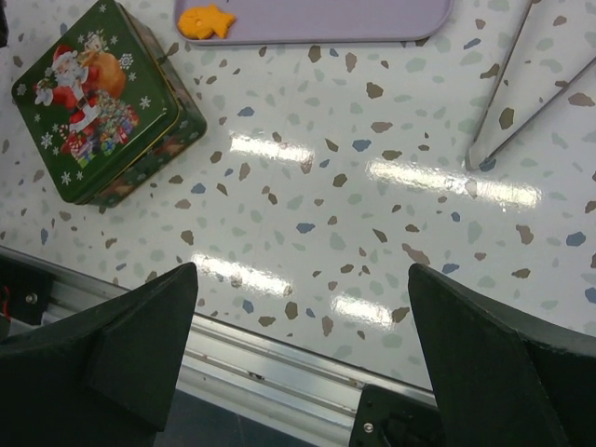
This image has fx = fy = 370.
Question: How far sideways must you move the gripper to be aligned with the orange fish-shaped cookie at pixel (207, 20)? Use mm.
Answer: Left: 108 mm

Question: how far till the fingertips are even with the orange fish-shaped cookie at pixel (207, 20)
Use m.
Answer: 0.354 m

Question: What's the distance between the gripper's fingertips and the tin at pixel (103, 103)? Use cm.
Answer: 34.2 cm

